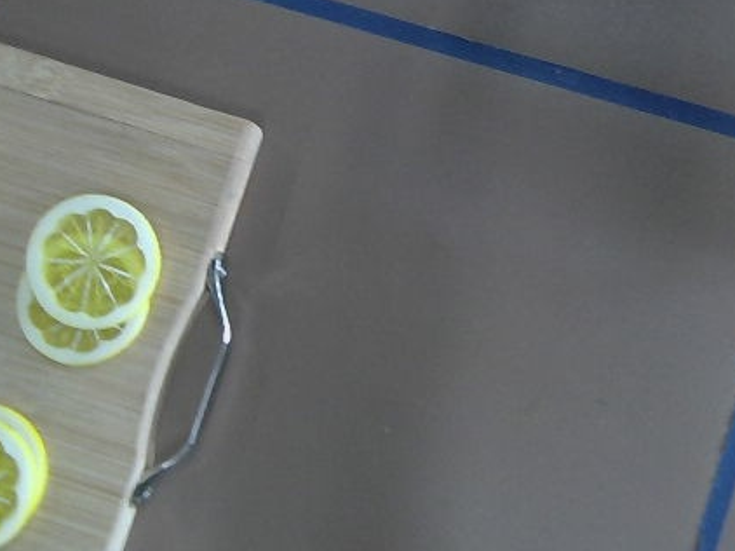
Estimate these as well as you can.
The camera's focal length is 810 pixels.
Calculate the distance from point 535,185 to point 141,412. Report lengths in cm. 20.4 centimetres
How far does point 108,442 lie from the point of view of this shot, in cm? 36.8 centimetres
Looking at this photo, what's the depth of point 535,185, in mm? 366 millimetres
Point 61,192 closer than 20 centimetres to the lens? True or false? False
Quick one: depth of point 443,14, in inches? 14.6 inches
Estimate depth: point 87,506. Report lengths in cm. 37.0 centimetres
